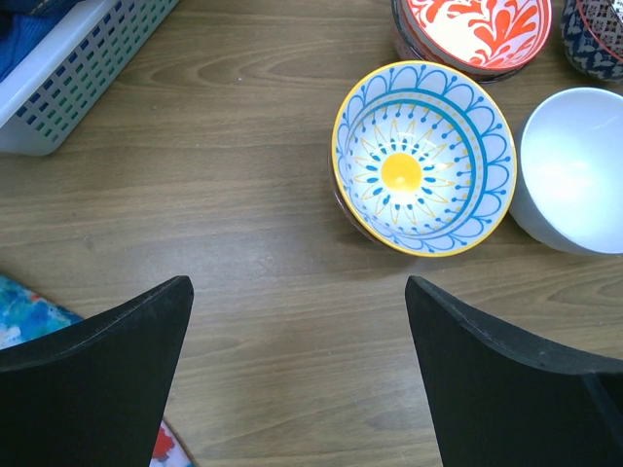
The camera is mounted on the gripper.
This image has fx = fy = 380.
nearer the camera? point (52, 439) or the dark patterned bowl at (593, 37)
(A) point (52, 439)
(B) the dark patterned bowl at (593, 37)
(A) point (52, 439)
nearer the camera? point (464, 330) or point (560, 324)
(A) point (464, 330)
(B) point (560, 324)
(A) point (464, 330)
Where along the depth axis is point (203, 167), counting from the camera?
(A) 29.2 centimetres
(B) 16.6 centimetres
(A) 29.2 centimetres
